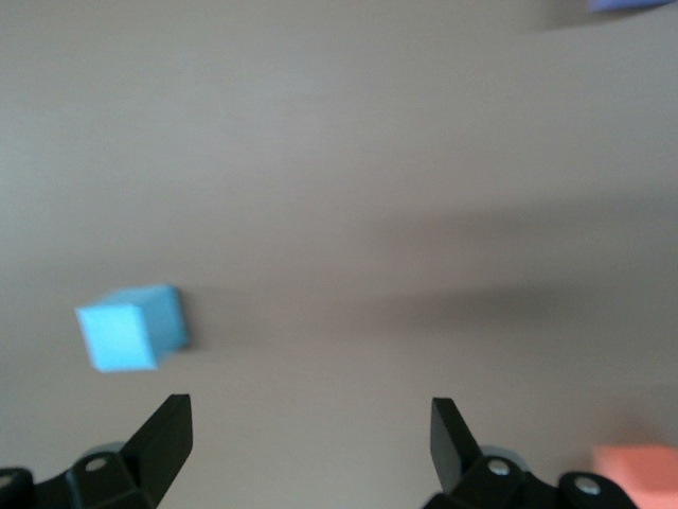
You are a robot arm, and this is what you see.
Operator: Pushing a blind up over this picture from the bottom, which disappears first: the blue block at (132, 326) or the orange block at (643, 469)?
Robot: the orange block
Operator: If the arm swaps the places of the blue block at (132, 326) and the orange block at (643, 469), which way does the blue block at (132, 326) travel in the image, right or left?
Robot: right
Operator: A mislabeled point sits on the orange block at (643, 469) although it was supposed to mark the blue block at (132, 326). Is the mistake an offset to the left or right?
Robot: right
